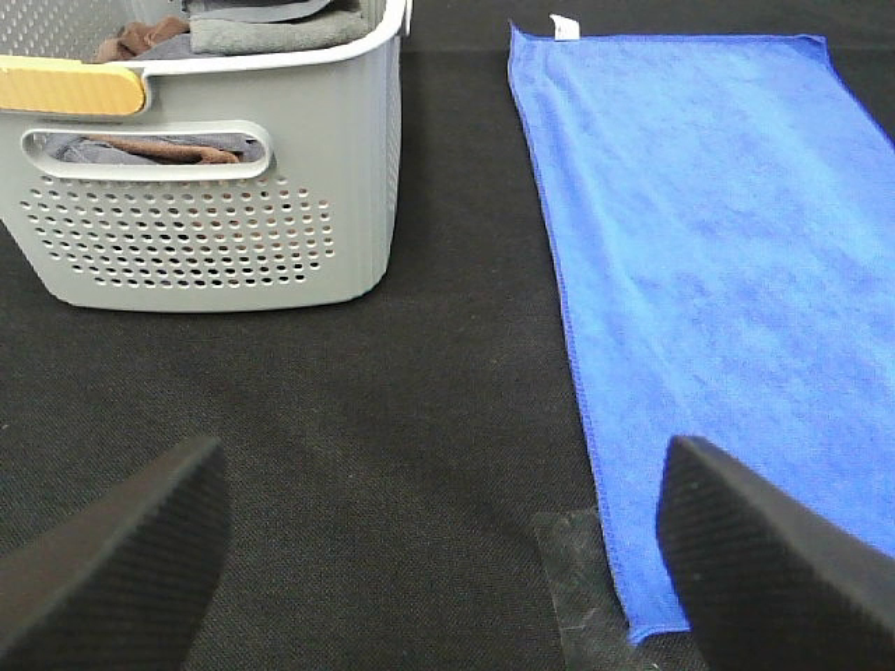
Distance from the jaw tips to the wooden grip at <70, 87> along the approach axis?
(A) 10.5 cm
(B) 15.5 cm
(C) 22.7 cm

C

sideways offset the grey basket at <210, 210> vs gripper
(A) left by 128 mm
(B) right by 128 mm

A

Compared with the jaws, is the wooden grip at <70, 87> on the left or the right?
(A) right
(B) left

B

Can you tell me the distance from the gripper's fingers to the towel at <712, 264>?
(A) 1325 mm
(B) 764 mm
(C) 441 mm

C

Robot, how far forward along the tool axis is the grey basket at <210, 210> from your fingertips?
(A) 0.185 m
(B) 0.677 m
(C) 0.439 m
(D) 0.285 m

D

